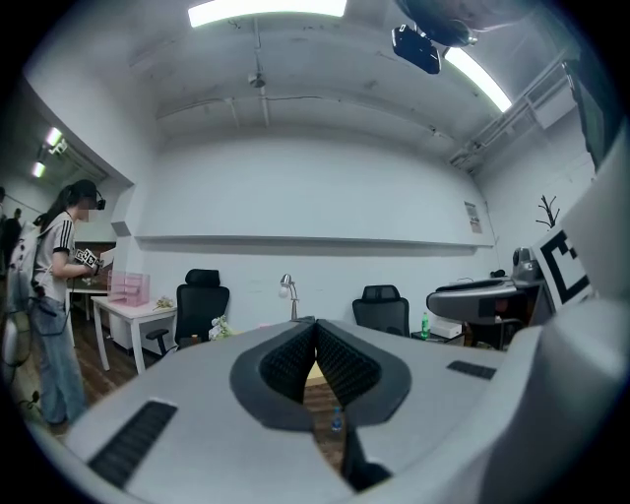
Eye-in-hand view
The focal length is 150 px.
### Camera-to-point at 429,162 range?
Around 6.1 ft.

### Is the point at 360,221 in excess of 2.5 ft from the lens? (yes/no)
Yes.

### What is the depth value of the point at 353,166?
About 5.2 ft from the camera.

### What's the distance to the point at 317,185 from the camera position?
4.8 ft.

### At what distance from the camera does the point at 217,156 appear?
4.7 ft, roughly.

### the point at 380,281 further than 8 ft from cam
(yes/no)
No.

